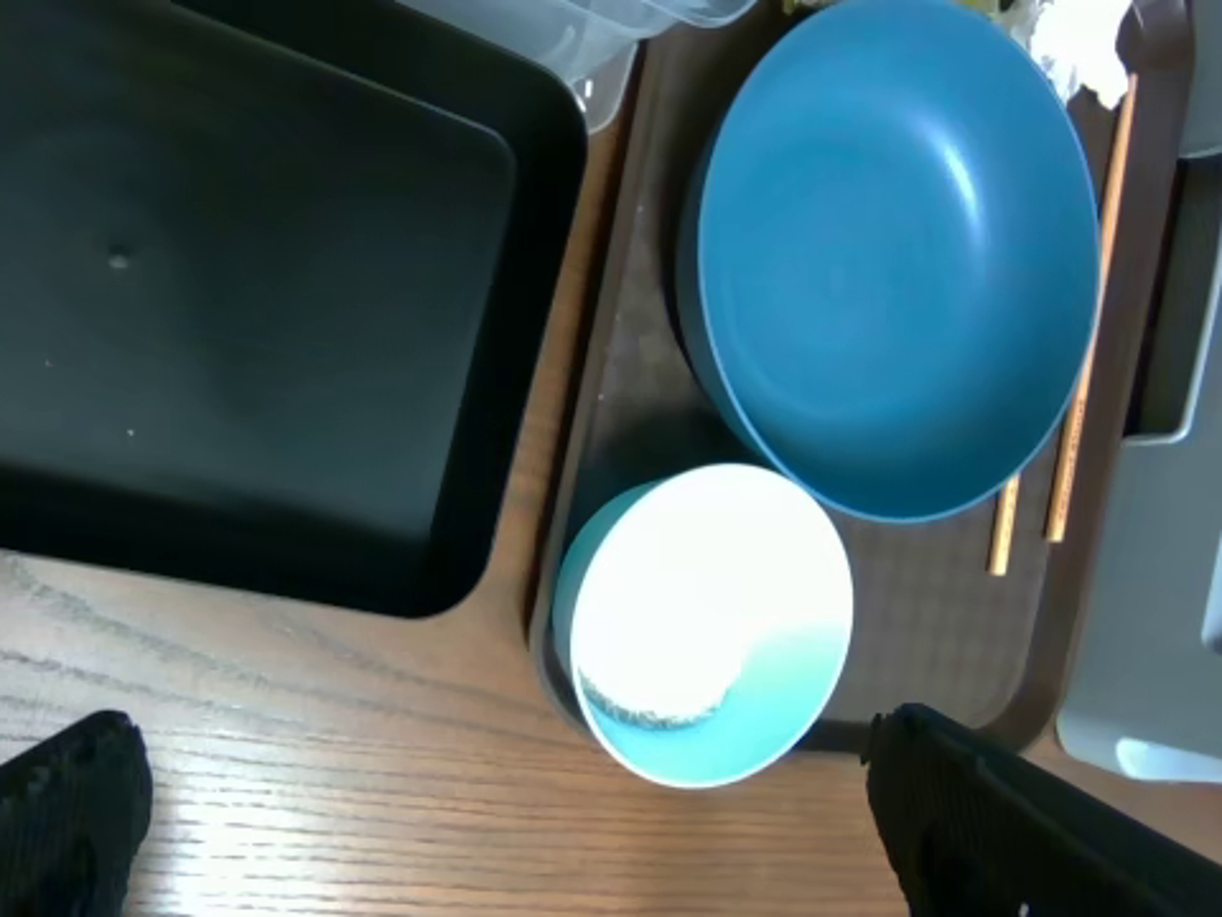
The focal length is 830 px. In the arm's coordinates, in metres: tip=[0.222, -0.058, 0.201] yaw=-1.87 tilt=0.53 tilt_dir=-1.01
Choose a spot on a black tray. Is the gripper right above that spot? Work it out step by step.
Black tray: at (126, 245)
Going straight down, the gripper lands at: (283, 519)
Gap right in the picture ~ -0.049 m
Gap up in the picture ~ 0.091 m
Picture right, in the arm's axes = (cos(yaw), sin(yaw)) = (cos(-1.87), sin(-1.87)) = (-0.295, -0.956)
Picture up, in the arm's axes = (-sin(yaw), cos(yaw)) = (0.956, -0.295)
Move = gap right * picture right + gap up * picture up = -0.049 * (-0.295, -0.956) + 0.091 * (0.956, -0.295) = (0.101, 0.020) m
New position = tip + move = (0.222, -0.058) + (0.101, 0.020) = (0.323, -0.038) m
Distance to move = sqrt(0.101**2 + 0.020**2) = 0.103 m
Lined up (within 0.02 m)? 0.103 >= 0.02, so no
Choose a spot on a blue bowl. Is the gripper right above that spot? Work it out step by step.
Blue bowl: at (889, 253)
Going straight down, the gripper lands at: (283, 519)
Gap right in the picture ~ 0.260 m
Gap up in the picture ~ 0.111 m
Picture right, in the arm's axes = (cos(yaw), sin(yaw)) = (cos(-1.87), sin(-1.87)) = (-0.295, -0.956)
Picture up, in the arm's axes = (-sin(yaw), cos(yaw)) = (0.956, -0.295)
Move = gap right * picture right + gap up * picture up = 0.260 * (-0.295, -0.956) + 0.111 * (0.956, -0.295) = (0.029, -0.281) m
New position = tip + move = (0.222, -0.058) + (0.029, -0.281) = (0.251, -0.339) m
Distance to move = sqrt(0.029**2 + (-0.281)**2) = 0.282 m
Lined up (within 0.02 m)? 0.282 >= 0.02, so no
